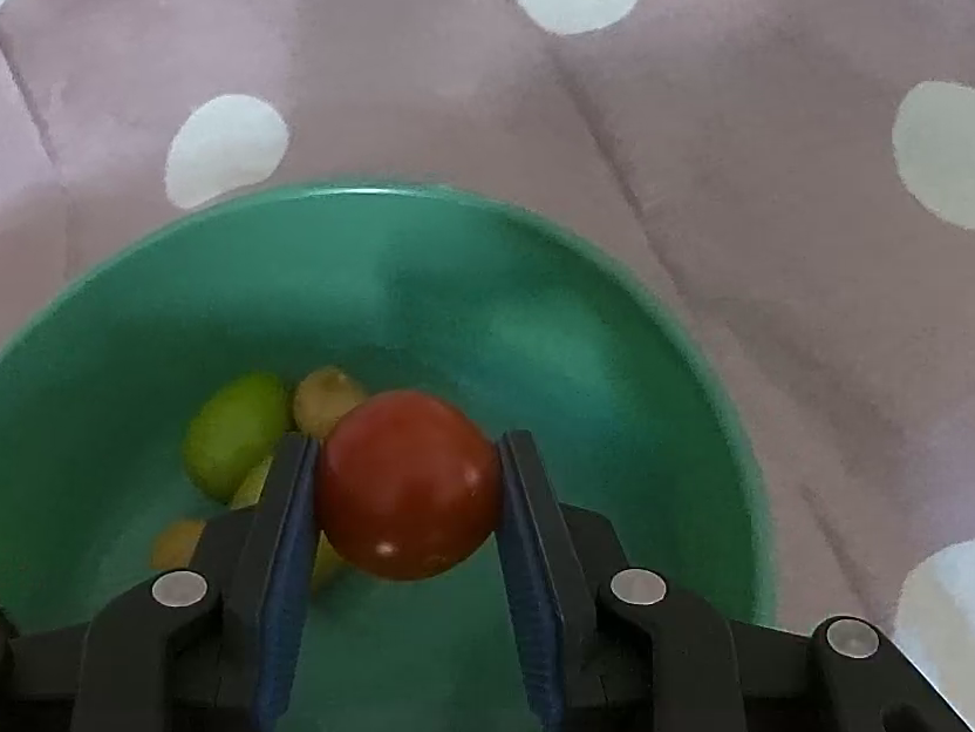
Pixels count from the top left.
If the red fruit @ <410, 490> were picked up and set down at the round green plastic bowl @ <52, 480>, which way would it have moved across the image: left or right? left
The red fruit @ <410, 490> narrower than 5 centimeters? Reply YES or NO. YES
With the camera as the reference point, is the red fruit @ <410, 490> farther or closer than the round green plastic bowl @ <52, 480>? closer
